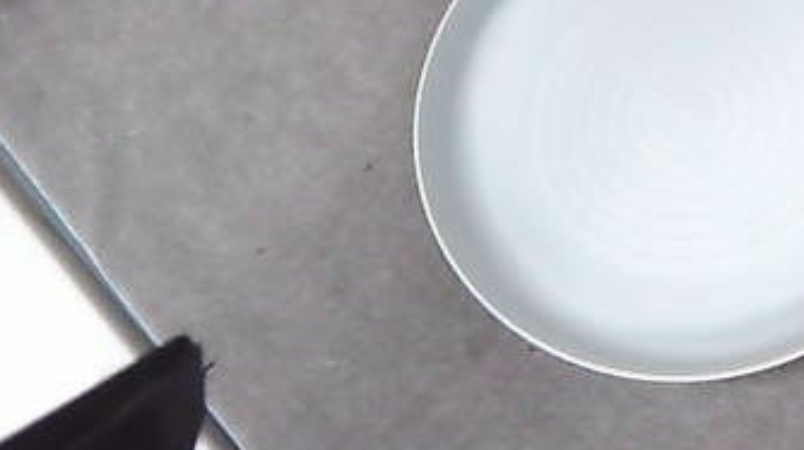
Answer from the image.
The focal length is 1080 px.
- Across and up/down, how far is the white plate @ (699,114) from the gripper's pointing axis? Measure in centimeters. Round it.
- right 5 centimeters / down 6 centimeters
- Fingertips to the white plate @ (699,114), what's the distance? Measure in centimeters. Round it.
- approximately 25 centimeters
